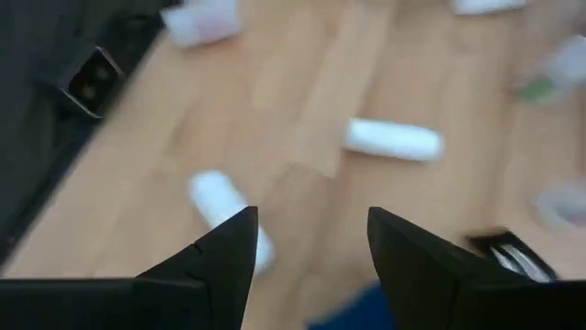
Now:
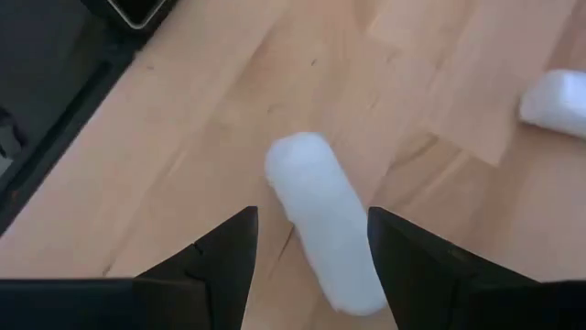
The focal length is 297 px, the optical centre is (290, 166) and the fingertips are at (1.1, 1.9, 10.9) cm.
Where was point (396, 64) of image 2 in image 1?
[270, 121]
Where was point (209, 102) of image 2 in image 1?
[149, 160]
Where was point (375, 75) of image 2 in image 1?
[258, 129]
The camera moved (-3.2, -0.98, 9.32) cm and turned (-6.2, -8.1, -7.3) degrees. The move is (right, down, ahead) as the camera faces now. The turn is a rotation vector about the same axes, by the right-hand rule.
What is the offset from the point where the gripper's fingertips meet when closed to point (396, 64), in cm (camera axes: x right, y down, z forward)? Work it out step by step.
In image 1: (270, 121)
Lens distortion: small
With the camera's turn undone = (270, 121) rotated by (6.2, 8.1, 7.3) degrees = (320, 88)
Parallax in x = 320 - 396 = -76 px
Pixels from centre = 320 - 290 = 30 px
Depth = (focal length · move right - pixels from centre · move ahead) / parallax = (297 · (-3.2) - 30 · 9.32) / (-76) = (-950.4 - 279.6) / (-76) = -1230 / (-76) = 16.2 cm
Right of the camera = (x - centre x) · depth / focal length = (396 - 290) · 16.2 / 297 = 5.8 cm
Down from the camera = (y - centre y) · depth / focal length = (64 - 166) · 16.2 / 297 = -5.6 cm
From the fingertips = (right, down, depth) - fingertips = (5.8, -5.6, 16.2) - (1.1, 1.9, 10.9) = (4.7, -7.5, 5.3) cm
Would closing now pinch that exact spot? no
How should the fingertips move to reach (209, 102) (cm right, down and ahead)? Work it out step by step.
In image 1: (149, 160)
Lens distortion: small, but the parallax is too slight for a reliable depth
Estimated depth ≈ 15.7 cm
Right of the camera = (x - centre x) · depth / focal length = (209 - 290) · 15.7 / 297 = -4.3 cm
Down from the camera = (y - centre y) · depth / focal length = (102 - 166) · 15.7 / 297 = -3.4 cm
From the fingertips = (right, down, depth) - fingertips = (-4.3, -3.4, 15.7) - (1.1, 1.9, 10.9) = (-5.4, -5.3, 4.8) cm
Would closing now pinch that exact spot? no
